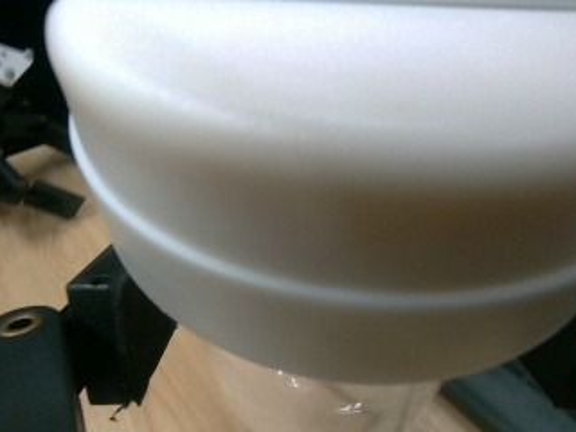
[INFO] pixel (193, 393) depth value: 8.5 inches
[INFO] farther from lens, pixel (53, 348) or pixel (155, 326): pixel (155, 326)
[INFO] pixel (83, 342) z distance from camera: 2.8 inches
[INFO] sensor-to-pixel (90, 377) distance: 2.9 inches
